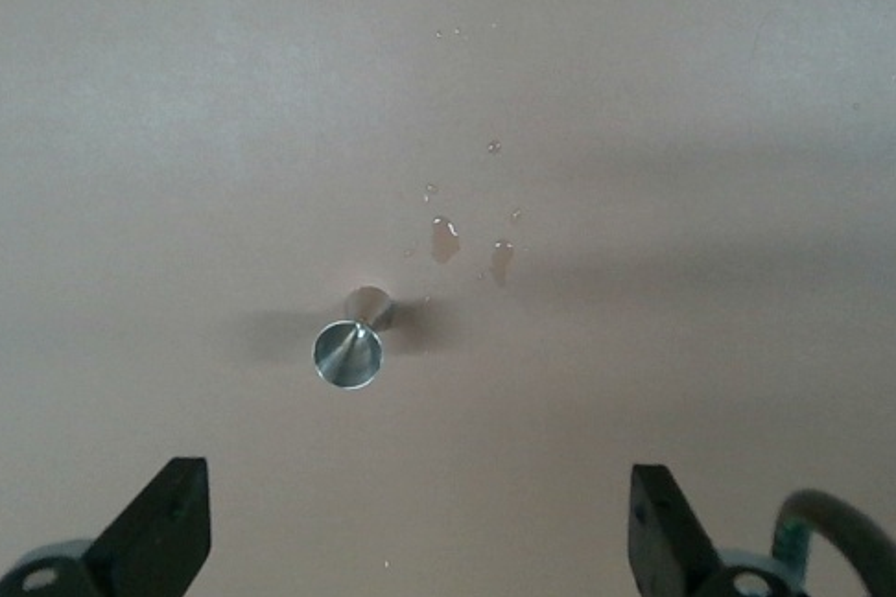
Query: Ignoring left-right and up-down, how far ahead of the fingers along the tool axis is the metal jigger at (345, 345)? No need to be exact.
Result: 33 centimeters
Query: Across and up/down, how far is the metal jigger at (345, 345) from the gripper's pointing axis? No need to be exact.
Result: Left: 7 centimeters, down: 5 centimeters
